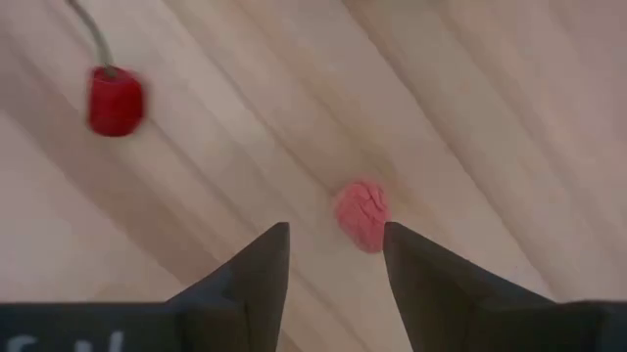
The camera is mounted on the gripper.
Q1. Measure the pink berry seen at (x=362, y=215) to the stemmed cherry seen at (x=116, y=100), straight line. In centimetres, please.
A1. around 11.5 centimetres

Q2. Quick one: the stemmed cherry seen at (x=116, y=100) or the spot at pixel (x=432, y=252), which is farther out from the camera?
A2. the stemmed cherry seen at (x=116, y=100)

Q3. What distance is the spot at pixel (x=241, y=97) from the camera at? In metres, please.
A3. around 0.138 metres

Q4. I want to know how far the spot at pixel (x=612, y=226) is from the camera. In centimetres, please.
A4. around 14.2 centimetres

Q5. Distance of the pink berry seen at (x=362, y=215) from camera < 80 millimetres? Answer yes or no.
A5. no

